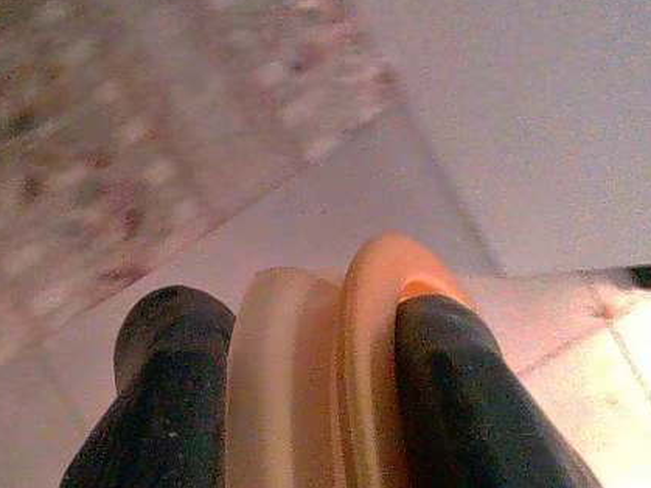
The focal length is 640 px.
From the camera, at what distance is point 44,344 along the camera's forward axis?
0.649 m

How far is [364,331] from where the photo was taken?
84 millimetres

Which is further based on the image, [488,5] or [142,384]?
[488,5]

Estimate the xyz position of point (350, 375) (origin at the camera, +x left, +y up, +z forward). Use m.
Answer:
(-0.003, -0.016, 0.077)

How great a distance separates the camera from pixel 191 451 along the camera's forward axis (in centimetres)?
6.0

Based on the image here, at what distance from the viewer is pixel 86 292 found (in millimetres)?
661

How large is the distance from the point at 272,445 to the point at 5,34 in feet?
2.402

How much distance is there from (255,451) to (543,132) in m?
0.524

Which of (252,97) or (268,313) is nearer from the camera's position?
(268,313)

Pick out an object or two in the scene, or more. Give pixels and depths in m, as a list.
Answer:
- orange lidded container (327, 429): 0.075 m

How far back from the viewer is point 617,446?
762 mm

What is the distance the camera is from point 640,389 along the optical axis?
2.543ft

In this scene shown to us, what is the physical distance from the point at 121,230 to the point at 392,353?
2.074 ft

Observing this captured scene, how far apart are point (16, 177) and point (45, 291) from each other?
127 mm

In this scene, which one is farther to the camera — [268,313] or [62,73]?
[62,73]

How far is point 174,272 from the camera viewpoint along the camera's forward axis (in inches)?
26.79

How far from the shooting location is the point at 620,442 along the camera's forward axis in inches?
30.05

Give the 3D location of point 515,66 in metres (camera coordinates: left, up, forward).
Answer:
(-0.152, 0.143, 0.535)
